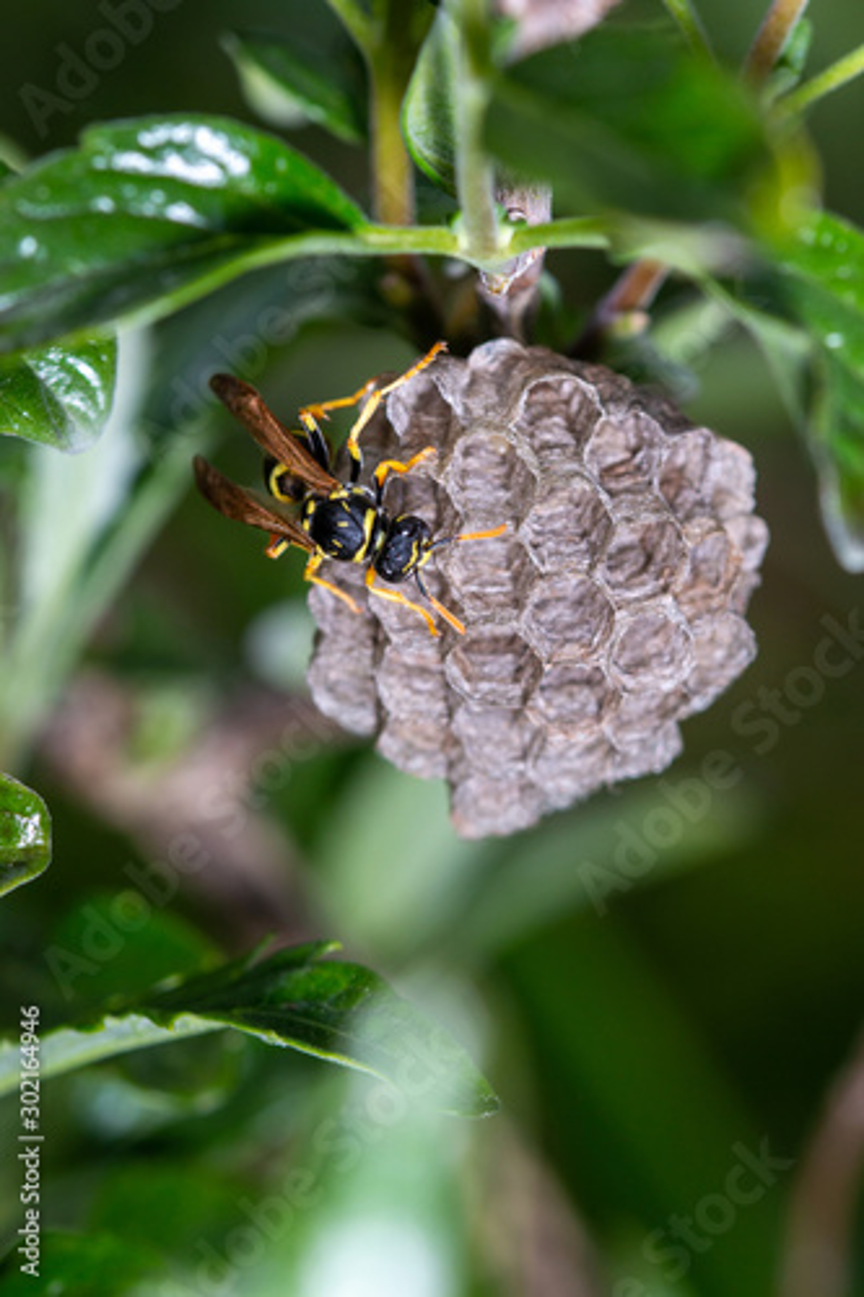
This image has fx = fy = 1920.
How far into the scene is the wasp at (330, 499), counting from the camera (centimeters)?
approximately 12.2 cm
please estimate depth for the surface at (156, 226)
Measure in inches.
approximately 3.7 in
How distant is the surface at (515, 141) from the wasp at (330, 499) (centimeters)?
approximately 4.7 cm
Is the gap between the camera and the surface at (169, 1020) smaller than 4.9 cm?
nope
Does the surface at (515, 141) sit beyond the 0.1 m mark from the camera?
nope
